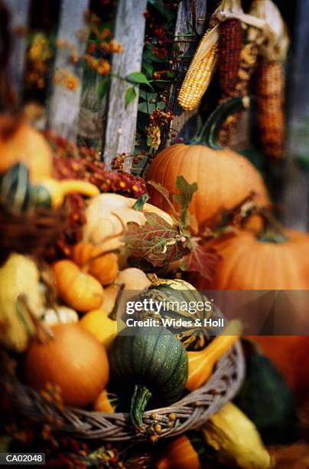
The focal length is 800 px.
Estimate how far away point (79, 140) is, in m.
1.385
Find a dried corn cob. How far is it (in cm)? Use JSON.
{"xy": [239, 90], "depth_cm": 147.6}
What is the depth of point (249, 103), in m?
1.483
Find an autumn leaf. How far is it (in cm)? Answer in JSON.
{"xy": [155, 241], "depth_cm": 142.1}
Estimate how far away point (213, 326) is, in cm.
144.7
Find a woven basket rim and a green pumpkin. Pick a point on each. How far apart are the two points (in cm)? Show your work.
Woven basket rim: at (121, 421), depth ~ 136.9 cm
Green pumpkin: at (149, 367), depth ~ 138.0 cm
Offset in the image plane ~ 10.4 cm
Depth offset = 138.0 - 136.9 = 1.1 cm
Straight-line distance = sqrt(offset in the image plane**2 + depth offset**2) = sqrt(10.4**2 + 1.1**2) = 10.5 cm
